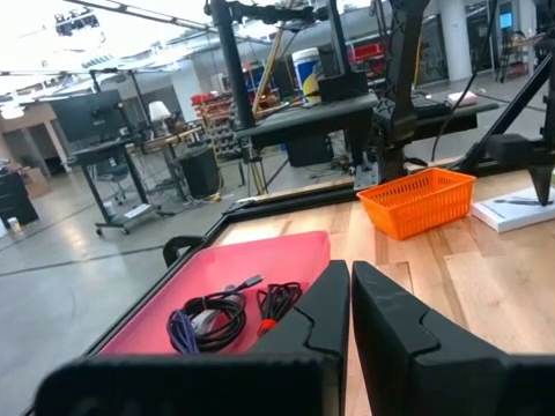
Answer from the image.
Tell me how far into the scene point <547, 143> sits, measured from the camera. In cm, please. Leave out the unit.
33.9
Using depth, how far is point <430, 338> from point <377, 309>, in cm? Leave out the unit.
1.4
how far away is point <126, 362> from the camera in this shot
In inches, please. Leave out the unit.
1.4
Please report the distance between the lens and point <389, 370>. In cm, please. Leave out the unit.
6.7
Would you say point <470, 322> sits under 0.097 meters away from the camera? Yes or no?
no
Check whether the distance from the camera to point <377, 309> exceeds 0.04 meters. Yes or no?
yes
